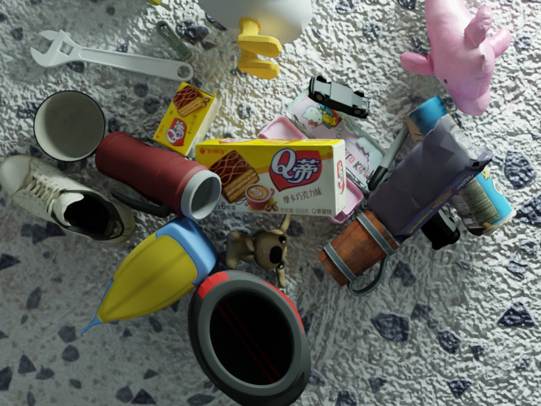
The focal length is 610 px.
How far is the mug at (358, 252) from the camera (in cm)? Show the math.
Opposite edges: (335, 280), (387, 230)
Physical size: about 11.8 cm
Size in the image = sqrt((387 - 335)^2 + (280 - 230)^2) = 72 px
Distance from the camera = focal length * physical size / size in the image = 610 * 11.8 / 72 = 100.0 cm
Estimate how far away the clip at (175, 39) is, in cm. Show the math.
Opposite edges: (158, 21), (189, 60)
Physical size: about 8.4 cm
Size in the image = sqrt((189 - 158)^2 + (60 - 21)^2) = 50 px
Distance from the camera = focal length * physical size / size in the image = 610 * 8.4 / 50 = 102.5 cm
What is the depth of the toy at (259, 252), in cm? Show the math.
Opposite edges: (284, 215), (284, 287)
Physical size: about 11.7 cm
Size in the image = 287 - 215 = 72 px
Distance from the camera = focal length * physical size / size in the image = 610 * 11.7 / 72 = 99.1 cm
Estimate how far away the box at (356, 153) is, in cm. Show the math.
Opposite edges: (287, 107), (367, 193)
Physical size: about 19.4 cm
Size in the image = sqrt((367 - 287)^2 + (193 - 107)^2) = 117 px
Distance from the camera = focal length * physical size / size in the image = 610 * 19.4 / 117 = 101.1 cm
